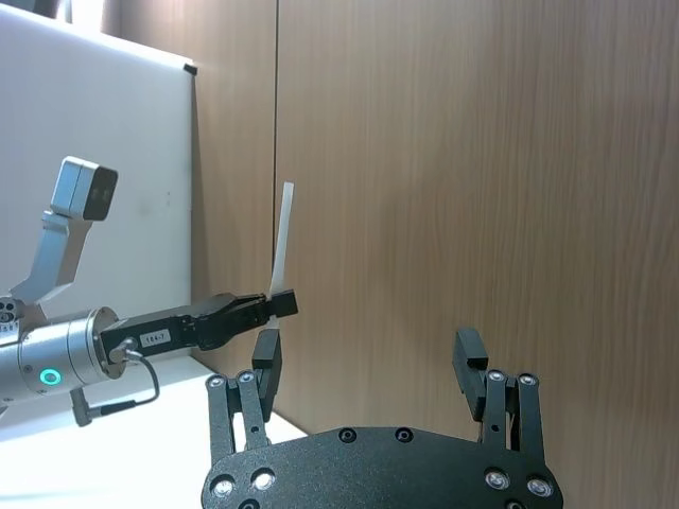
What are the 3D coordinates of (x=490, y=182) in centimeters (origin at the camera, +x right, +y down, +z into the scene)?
(14.2, -6.7, 39.4)

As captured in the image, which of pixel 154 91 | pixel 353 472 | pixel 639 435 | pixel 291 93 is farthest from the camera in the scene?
pixel 154 91

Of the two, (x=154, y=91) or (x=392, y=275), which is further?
(x=154, y=91)

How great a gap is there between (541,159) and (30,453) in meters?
0.716

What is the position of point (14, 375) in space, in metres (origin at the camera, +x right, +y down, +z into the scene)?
(-0.277, 0.104, 0.352)

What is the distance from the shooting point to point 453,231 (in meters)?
0.427

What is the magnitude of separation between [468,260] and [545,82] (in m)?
0.172

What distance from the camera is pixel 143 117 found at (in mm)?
855

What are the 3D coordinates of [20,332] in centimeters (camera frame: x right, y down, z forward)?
(-27.9, 6.9, 36.3)

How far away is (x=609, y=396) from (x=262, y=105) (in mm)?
623

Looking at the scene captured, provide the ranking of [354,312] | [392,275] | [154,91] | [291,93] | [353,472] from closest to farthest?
[353,472] < [392,275] < [354,312] < [291,93] < [154,91]

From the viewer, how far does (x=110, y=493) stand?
0.483 meters

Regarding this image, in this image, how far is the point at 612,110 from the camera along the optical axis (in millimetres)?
316

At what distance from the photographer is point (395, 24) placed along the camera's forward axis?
18.63 inches

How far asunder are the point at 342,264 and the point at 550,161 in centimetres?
28.9

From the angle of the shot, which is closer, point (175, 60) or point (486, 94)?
point (486, 94)

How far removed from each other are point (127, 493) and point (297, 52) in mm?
623

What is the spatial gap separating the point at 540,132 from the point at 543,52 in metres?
0.067

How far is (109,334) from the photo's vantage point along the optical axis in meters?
0.361

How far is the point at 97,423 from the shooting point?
25.34 inches

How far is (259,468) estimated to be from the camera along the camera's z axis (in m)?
0.106

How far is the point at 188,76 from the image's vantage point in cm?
91.1

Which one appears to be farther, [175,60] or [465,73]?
[175,60]
